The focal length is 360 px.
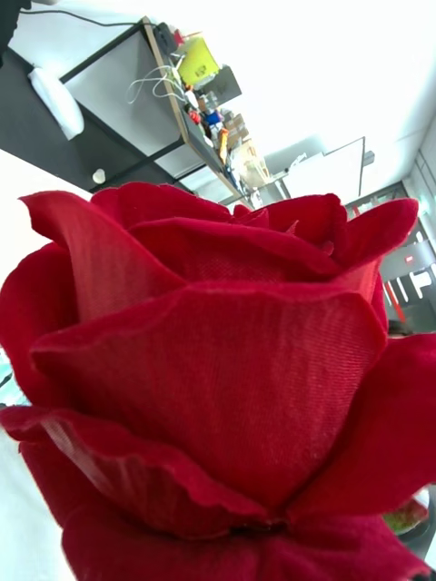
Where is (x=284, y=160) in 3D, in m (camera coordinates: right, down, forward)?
(0.691, -1.316, 3.576)

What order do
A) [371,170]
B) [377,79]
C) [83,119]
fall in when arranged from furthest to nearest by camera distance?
[371,170] > [377,79] > [83,119]

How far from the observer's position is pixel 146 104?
8.079ft

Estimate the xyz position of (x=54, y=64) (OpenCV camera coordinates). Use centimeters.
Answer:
(-91.3, -128.4, 199.8)

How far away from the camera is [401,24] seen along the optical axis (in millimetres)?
2388

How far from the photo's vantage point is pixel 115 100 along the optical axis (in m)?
2.348

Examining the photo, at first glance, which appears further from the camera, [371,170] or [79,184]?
[371,170]

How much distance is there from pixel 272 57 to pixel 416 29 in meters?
1.078

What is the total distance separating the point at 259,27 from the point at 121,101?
3.216ft

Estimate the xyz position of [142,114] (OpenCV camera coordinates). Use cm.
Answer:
(-53.1, -126.7, 254.4)

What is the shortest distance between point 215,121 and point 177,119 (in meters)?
0.646

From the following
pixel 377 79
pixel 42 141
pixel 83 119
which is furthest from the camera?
pixel 377 79

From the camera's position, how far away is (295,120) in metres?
3.030

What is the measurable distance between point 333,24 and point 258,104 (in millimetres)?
702

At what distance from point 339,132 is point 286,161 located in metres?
0.550

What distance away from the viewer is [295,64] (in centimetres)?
244.9

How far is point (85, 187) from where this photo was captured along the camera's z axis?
6.805 ft

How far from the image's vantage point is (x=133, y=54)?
2.062 metres

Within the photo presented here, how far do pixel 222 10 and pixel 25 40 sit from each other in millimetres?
1055

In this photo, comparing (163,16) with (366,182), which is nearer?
(163,16)

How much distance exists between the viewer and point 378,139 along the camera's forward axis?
3683mm

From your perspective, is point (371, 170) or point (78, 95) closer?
point (78, 95)

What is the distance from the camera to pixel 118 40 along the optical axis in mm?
1947
